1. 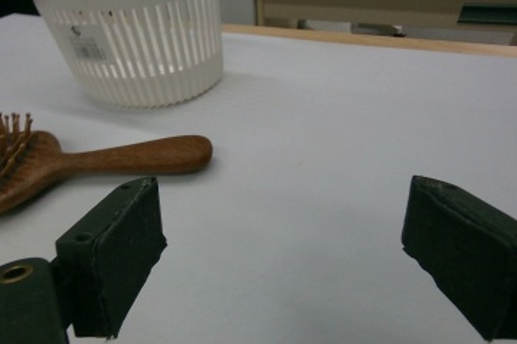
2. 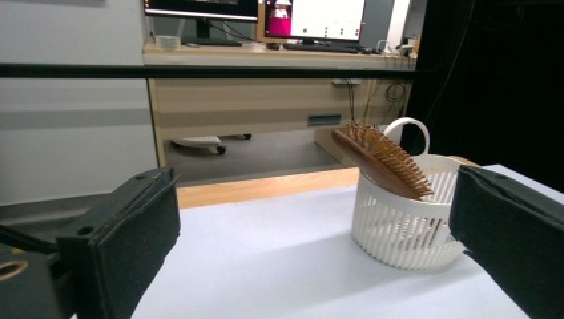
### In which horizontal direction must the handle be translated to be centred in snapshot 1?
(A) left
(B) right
(B) right

